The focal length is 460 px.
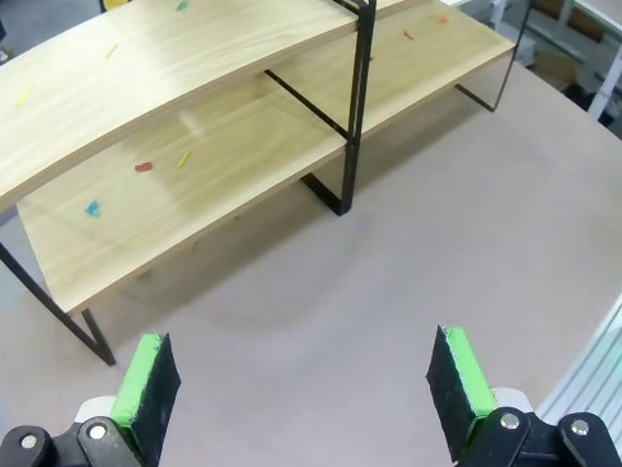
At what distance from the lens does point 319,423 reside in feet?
1.766

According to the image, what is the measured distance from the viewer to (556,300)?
63.3 cm

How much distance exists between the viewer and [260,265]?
656mm

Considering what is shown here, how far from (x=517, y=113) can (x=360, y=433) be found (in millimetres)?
681

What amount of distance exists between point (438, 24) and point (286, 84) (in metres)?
0.321

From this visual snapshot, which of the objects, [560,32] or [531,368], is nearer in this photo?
[531,368]

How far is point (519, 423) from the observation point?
94 mm

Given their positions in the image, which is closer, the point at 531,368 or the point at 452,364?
the point at 452,364

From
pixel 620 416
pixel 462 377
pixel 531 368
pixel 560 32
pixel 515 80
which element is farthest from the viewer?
pixel 560 32

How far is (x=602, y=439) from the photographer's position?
0.274 ft

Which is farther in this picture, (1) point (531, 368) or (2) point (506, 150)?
(2) point (506, 150)

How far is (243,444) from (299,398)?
0.298 ft

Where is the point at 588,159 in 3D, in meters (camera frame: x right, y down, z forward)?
(0.549, -0.141, 0.792)

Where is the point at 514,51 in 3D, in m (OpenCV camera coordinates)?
(0.368, -0.323, 0.730)

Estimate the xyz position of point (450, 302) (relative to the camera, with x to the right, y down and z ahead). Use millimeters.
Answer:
(199, 98, 632)

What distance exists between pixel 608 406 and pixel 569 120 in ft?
1.892

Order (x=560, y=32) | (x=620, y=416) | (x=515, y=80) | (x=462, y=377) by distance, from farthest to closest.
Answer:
(x=560, y=32) > (x=515, y=80) > (x=620, y=416) > (x=462, y=377)

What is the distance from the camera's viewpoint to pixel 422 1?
46.6cm

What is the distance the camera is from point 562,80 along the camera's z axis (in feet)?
7.563

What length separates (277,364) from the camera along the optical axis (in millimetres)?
577

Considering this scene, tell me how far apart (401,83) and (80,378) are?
2.007 feet

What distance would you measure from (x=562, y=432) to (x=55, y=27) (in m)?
3.021

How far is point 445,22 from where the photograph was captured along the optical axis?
74.4 centimetres
